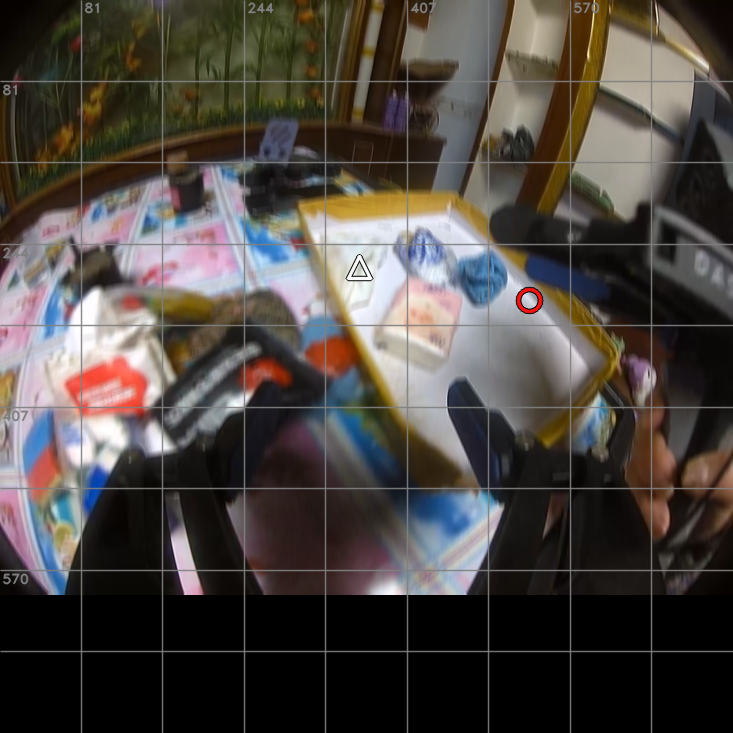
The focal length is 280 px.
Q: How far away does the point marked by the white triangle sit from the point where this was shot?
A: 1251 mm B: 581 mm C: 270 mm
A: C: 270 mm
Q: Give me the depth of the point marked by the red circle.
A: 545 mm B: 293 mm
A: B: 293 mm
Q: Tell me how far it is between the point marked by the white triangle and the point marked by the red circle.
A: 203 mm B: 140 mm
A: A: 203 mm
